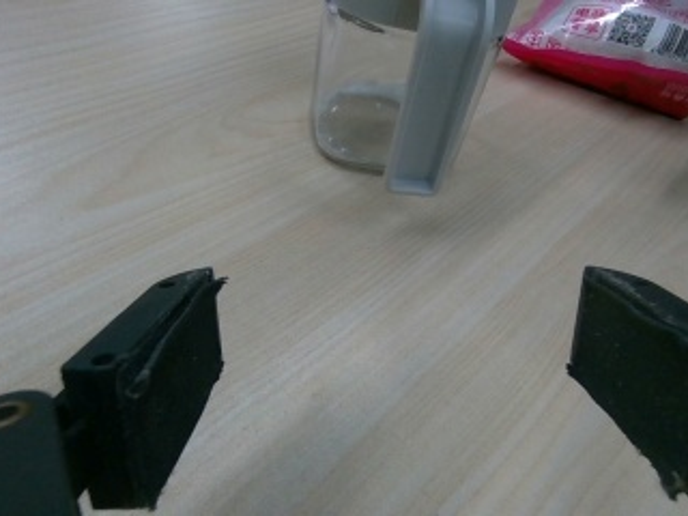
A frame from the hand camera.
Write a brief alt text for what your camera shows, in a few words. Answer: Robot gripper above a light wood-grain tabletop
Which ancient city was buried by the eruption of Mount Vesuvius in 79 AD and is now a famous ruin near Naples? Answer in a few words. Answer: Pompeii
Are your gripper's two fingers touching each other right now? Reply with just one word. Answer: No
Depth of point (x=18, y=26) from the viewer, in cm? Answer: 27.1 cm
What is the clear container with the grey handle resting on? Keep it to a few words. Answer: A light wood-grain surface
